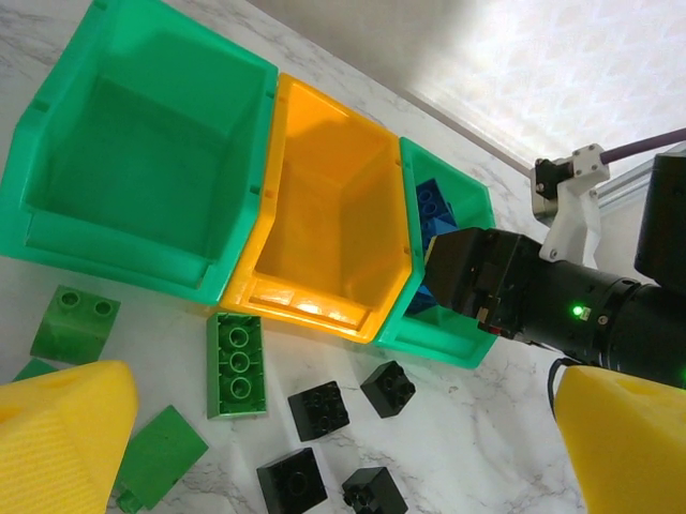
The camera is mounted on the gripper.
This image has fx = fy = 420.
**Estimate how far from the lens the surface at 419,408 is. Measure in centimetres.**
Roughly 36.1 centimetres.

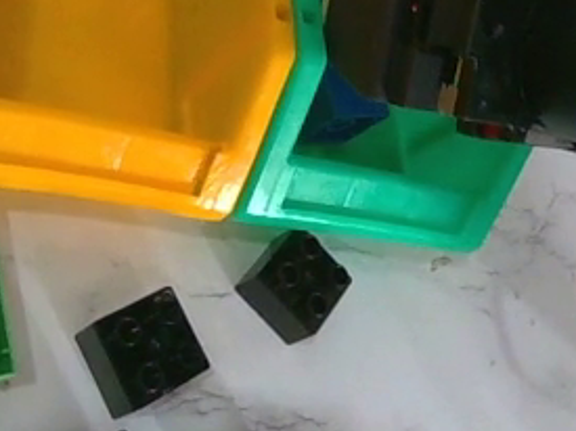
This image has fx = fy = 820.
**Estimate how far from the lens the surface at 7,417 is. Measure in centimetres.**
Roughly 26.6 centimetres.

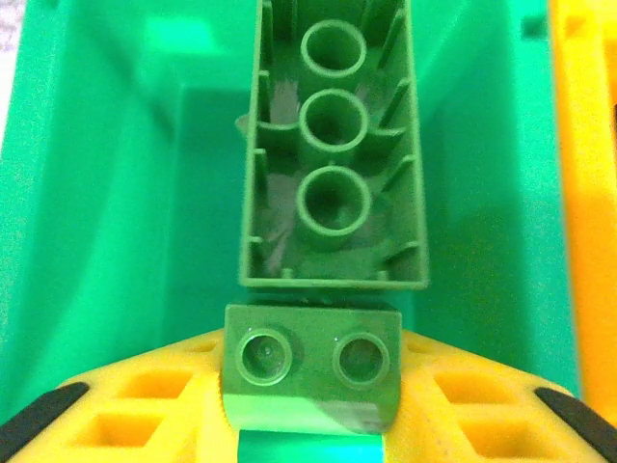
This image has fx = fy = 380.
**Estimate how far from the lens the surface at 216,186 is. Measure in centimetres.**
Roughly 15.7 centimetres.

